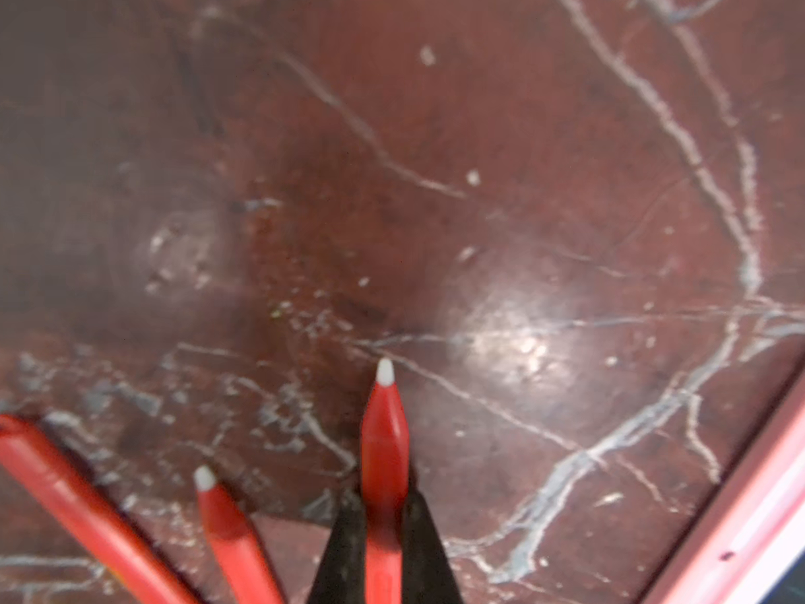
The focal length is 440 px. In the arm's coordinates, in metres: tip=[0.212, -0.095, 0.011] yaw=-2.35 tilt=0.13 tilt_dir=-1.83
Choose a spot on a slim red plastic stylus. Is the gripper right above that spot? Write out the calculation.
Slim red plastic stylus: at (383, 433)
Where the gripper would land: (382, 508)
Error right in the image ≈ 0.000 m
Error up in the image ≈ 0.023 m
Image right, in the arm's axes = (cos(yaw), sin(yaw)) = (cos(-2.35), sin(-2.35)) = (-0.703, -0.711)
Image up, in the arm's axes = (-sin(yaw), cos(yaw)) = (0.711, -0.703)
Move = error right × image right + error up × image up = 0.000 × (-0.703, -0.711) + 0.023 × (0.711, -0.703) = (0.016, -0.016) m
Target = tip + move = (0.212, -0.095) + (0.016, -0.016) = (0.228, -0.111) m
Distance to move = √(0.016² + (-0.016)²) = 0.023 m
Lined up (within 0.02 m)? 0.023 ≥ 0.02, so no
